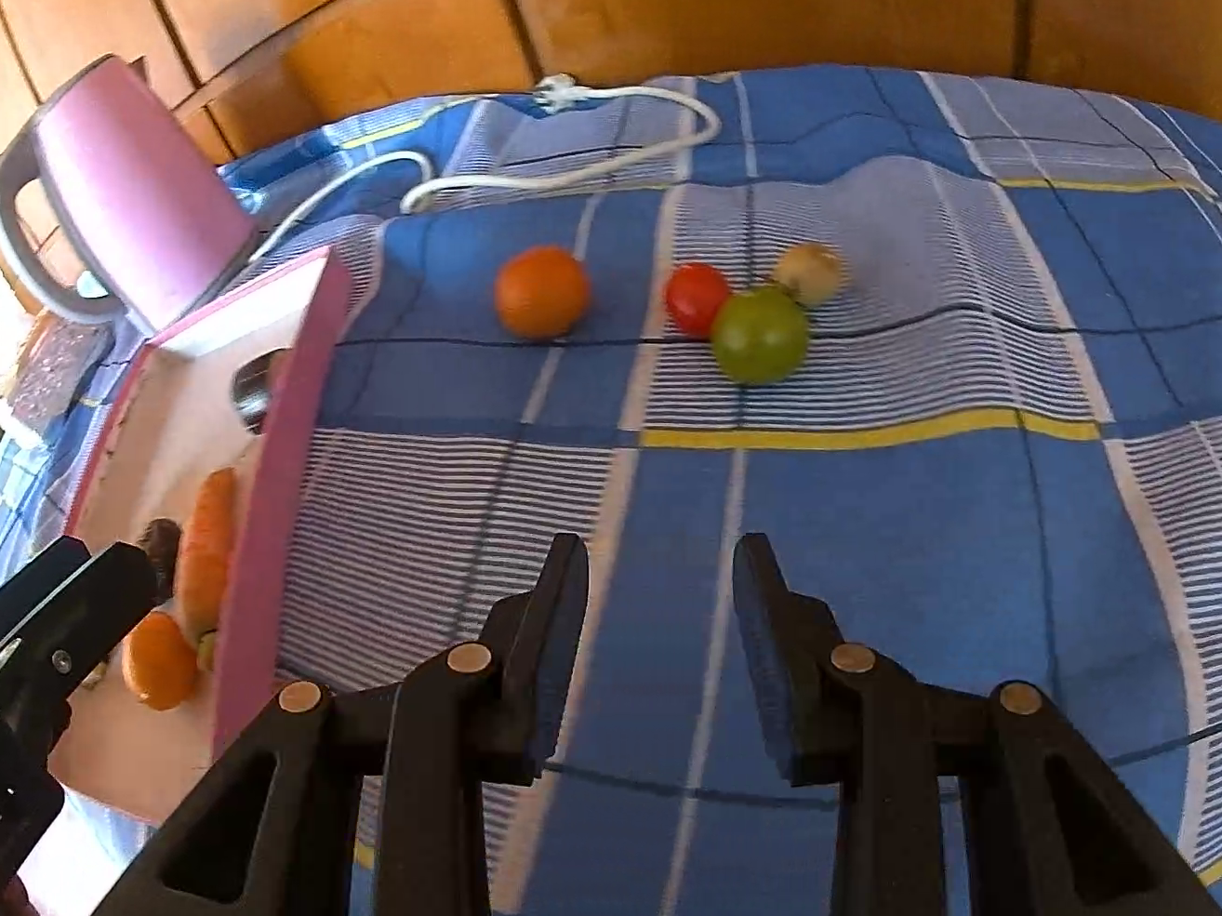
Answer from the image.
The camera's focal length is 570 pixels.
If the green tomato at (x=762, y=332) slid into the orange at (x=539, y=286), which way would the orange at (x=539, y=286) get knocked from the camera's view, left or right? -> left
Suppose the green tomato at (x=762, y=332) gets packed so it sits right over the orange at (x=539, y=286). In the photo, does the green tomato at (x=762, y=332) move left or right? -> left
